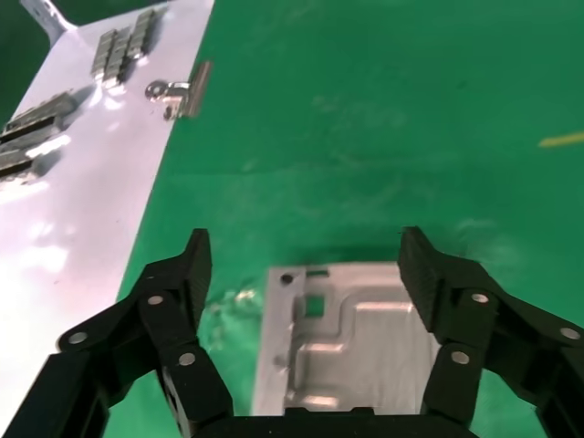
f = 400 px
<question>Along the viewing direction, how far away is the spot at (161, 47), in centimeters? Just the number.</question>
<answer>68.5</answer>
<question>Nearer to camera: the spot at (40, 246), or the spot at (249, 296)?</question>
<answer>spot at (249, 296)</answer>
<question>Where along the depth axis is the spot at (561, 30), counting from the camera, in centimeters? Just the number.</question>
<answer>30.1</answer>
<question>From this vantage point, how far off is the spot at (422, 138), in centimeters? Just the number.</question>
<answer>29.0</answer>
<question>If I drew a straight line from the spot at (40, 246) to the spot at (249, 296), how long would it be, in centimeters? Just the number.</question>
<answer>42.3</answer>
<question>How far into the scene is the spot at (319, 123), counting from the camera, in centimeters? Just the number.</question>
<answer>32.5</answer>
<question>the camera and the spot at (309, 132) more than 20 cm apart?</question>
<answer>Yes</answer>
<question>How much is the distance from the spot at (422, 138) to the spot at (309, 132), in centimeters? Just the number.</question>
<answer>8.7</answer>
